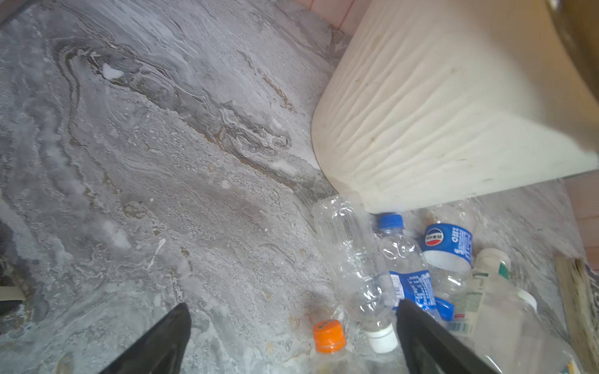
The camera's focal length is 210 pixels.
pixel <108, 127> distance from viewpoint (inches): 9.0
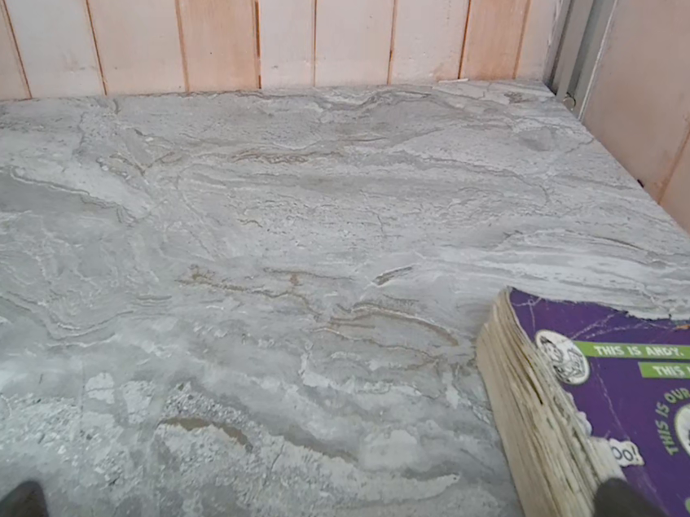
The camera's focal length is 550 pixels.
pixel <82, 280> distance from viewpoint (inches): 11.0
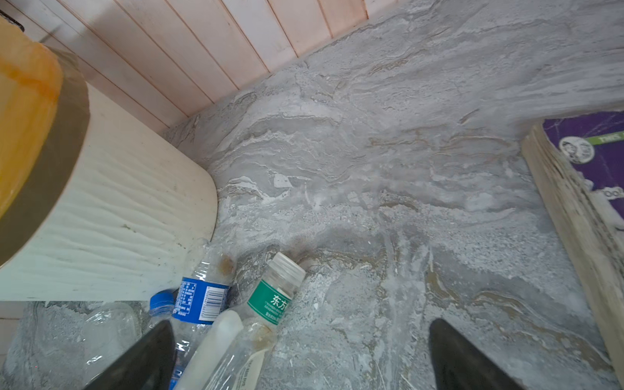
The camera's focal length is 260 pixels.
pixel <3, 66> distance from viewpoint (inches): 7.4
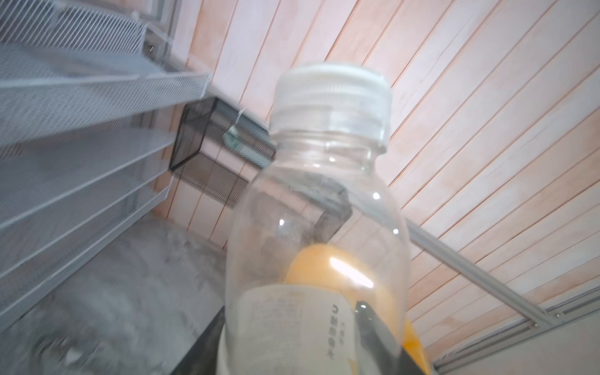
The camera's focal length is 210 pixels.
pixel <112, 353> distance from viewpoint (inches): 14.7
